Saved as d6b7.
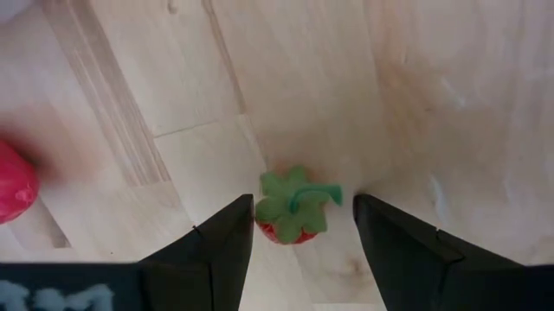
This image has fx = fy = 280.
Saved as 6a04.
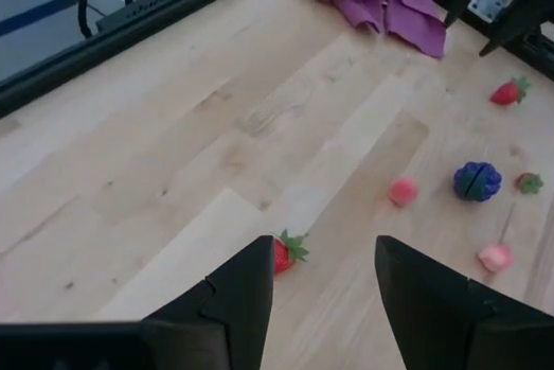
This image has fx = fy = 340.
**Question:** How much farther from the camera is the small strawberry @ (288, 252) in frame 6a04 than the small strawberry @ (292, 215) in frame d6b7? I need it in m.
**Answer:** 0.201m.

